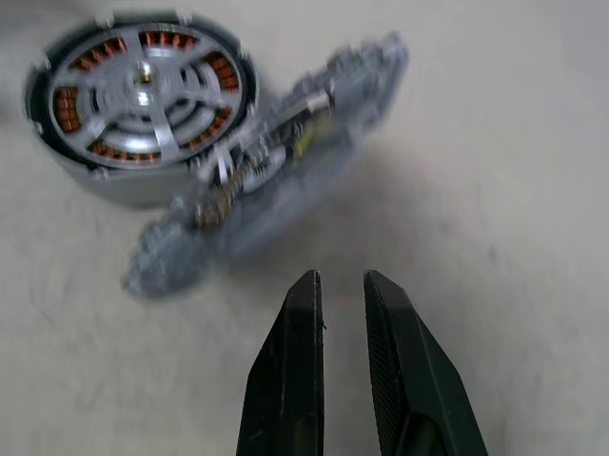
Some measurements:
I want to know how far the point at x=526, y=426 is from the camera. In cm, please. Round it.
I'd estimate 13 cm.

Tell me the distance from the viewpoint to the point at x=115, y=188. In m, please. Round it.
Approximately 0.15 m.

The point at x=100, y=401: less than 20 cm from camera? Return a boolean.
true

